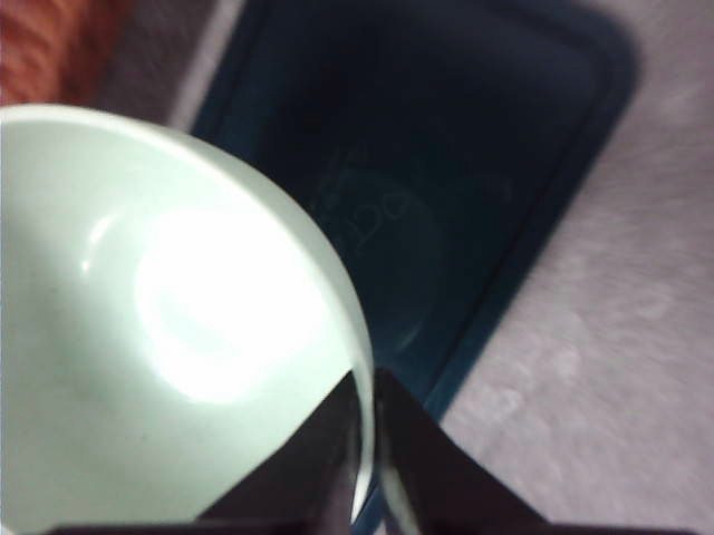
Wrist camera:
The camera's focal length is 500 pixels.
- depth to pixel (x=645, y=422): 20.5cm
- range to pixel (x=579, y=172): 19.4cm
- sensor-to-pixel (x=485, y=221) distance: 20.2cm
